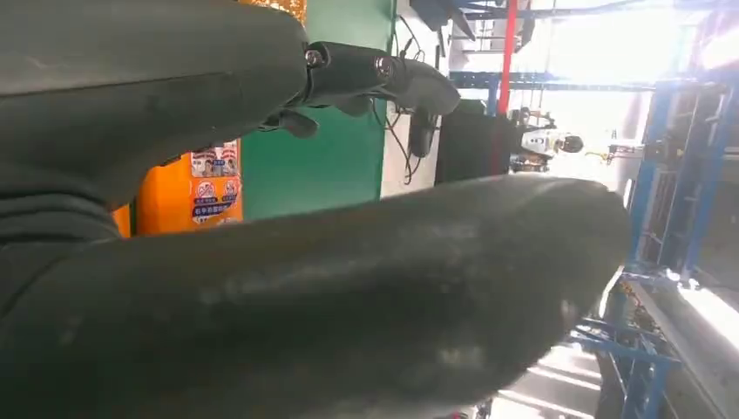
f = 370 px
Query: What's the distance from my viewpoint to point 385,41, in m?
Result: 0.754 m
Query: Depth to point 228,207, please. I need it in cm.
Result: 29.7 cm
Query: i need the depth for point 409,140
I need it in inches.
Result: 39.9 in
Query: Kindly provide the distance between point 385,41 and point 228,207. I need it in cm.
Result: 58.6 cm
